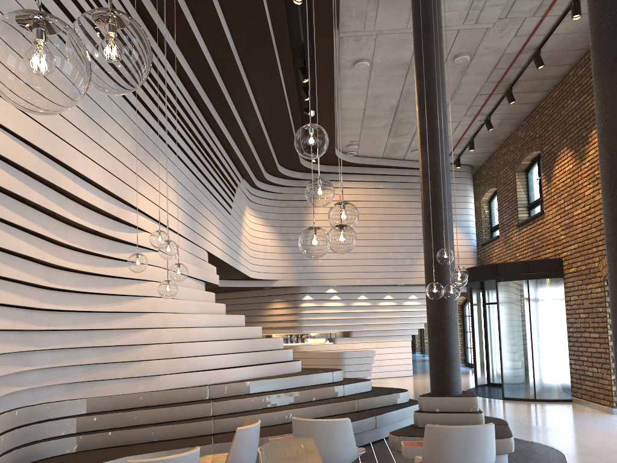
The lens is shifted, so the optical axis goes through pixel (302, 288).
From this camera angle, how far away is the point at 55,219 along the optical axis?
4.40 m

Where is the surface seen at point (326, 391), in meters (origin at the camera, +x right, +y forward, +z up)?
(0.35, 7.51, -1.45)

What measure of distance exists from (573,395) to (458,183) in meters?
7.28

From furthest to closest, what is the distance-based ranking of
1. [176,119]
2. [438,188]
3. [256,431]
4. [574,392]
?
[574,392] > [176,119] > [438,188] > [256,431]

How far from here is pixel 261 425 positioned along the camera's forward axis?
6460mm

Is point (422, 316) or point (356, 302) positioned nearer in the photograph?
point (356, 302)

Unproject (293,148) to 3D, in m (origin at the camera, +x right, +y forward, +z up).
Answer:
(-0.20, 12.43, 3.28)

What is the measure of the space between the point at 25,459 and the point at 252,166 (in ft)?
29.3

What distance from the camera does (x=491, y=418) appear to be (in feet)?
22.2

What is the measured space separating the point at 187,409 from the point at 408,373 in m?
11.3

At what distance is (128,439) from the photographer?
5657 mm

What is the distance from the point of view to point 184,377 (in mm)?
6354

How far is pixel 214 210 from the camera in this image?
9.33m

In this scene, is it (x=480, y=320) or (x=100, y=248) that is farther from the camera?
(x=480, y=320)

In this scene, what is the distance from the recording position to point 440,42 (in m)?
6.72

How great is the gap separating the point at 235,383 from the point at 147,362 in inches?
47.6

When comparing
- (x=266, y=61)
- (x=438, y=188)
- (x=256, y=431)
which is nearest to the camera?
(x=256, y=431)

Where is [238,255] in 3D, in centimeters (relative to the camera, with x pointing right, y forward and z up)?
(-140, 1169, 74)

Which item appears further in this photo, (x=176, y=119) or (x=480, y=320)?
(x=480, y=320)

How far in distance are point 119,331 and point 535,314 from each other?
8060 mm

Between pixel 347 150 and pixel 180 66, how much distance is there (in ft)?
23.2

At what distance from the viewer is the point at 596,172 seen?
29.4 feet

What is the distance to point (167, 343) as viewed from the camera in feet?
22.3
